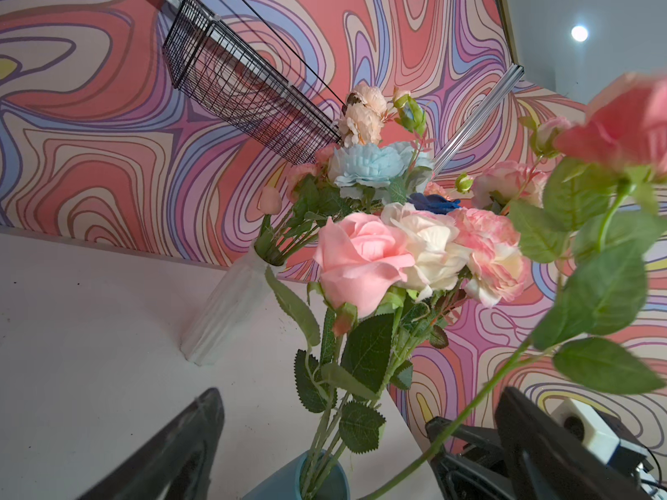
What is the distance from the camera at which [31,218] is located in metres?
0.54

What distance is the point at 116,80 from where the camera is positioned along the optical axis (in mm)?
478

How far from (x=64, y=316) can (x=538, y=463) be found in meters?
0.61

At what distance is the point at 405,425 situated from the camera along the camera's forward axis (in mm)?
785

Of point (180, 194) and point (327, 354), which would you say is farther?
point (180, 194)

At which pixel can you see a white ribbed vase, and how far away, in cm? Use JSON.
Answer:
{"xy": [225, 311], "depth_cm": 49.5}

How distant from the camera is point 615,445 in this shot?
7.39 inches

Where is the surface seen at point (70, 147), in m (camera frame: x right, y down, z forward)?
(-0.434, -0.160, 0.506)

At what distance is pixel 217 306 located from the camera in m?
0.50

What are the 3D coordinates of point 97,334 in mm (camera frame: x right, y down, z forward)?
(-365, 124, 474)

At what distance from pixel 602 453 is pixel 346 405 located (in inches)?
7.62

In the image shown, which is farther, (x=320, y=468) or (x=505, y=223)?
(x=320, y=468)

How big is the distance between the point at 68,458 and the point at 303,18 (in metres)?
0.71

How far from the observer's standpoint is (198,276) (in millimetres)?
700

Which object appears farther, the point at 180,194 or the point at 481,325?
the point at 481,325

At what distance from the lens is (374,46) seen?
0.63 meters

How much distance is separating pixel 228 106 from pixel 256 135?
78 millimetres

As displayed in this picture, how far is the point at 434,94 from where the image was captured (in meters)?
0.78
